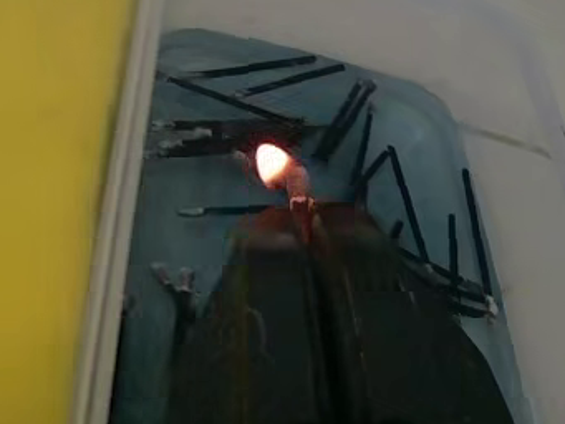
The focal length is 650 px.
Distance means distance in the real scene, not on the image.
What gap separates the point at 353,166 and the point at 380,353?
182 millimetres

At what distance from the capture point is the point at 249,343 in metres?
0.07

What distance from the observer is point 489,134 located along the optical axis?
9.88 inches

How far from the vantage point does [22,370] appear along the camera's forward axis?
16.7 cm

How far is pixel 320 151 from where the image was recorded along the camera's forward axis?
243 millimetres

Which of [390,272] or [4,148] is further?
[4,148]

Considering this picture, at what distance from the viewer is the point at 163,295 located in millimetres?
197

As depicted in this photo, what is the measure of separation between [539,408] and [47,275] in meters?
0.15

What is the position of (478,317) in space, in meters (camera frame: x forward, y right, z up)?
(0.233, 0.067, -0.036)

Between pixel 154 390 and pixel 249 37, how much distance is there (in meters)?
0.14

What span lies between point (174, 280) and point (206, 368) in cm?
13.6

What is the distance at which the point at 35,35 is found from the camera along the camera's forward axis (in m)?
0.22

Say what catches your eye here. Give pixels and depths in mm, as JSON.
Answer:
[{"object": "burning match", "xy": [292, 196], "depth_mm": 104}]

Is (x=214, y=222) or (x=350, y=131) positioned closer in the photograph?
(x=214, y=222)

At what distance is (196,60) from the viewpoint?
0.807 ft

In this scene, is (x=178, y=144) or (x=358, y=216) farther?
(x=178, y=144)

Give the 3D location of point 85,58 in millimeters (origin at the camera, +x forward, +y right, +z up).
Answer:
(221, -70, 54)

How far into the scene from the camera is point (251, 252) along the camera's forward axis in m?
0.08
